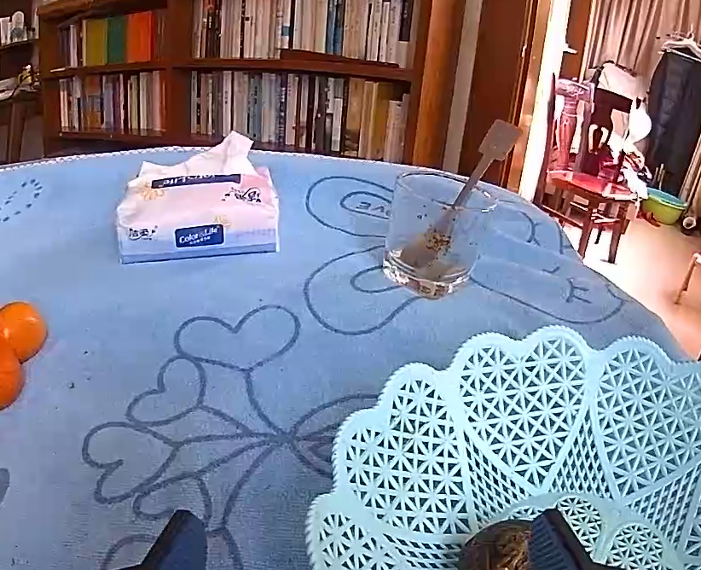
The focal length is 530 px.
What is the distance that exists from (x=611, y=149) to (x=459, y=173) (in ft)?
6.22

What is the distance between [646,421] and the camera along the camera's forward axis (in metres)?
0.22

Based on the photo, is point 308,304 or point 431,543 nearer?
point 431,543

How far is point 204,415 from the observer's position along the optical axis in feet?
0.82

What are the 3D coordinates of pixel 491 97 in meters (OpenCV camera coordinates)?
(0.367, -0.512, 1.311)

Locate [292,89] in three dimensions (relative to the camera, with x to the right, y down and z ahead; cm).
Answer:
(-15.9, -55.2, 139.2)

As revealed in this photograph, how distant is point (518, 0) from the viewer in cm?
117.4

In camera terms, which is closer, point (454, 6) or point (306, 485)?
point (306, 485)

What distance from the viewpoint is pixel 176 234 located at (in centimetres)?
38.2

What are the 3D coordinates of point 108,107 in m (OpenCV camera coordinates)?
(-0.890, -0.696, 1.746)

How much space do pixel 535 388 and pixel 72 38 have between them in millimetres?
2206

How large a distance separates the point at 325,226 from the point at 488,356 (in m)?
0.26

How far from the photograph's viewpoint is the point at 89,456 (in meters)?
0.22

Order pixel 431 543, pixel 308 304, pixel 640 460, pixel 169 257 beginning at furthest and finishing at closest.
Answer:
pixel 169 257 > pixel 308 304 > pixel 640 460 > pixel 431 543

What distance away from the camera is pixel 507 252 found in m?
0.43

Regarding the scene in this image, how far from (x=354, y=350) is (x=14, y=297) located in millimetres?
256

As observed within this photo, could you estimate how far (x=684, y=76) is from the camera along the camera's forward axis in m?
3.53

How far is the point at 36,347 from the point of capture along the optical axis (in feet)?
0.92

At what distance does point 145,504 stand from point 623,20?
527.2cm

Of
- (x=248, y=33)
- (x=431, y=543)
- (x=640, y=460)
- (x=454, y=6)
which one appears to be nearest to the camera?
(x=431, y=543)

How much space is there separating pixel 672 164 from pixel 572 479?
4625 millimetres

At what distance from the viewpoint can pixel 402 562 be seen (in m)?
0.17

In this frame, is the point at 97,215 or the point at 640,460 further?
the point at 97,215
